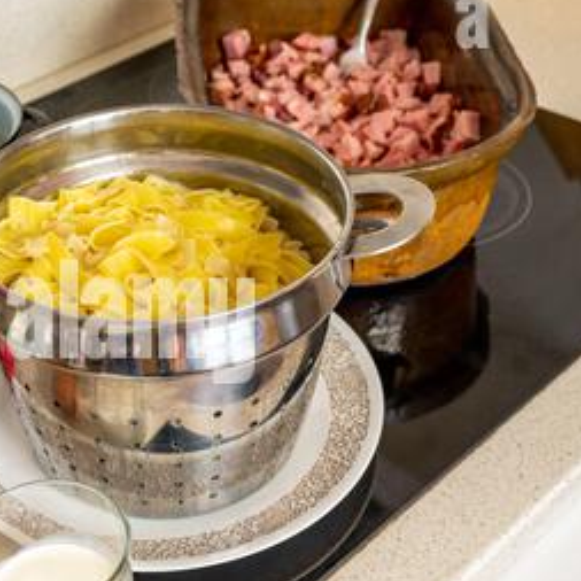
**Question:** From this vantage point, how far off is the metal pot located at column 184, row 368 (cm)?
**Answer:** ~76.9 centimetres

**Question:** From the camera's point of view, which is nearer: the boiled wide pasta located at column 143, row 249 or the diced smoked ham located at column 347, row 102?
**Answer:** the boiled wide pasta

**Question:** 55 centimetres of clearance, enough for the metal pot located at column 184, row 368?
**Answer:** yes

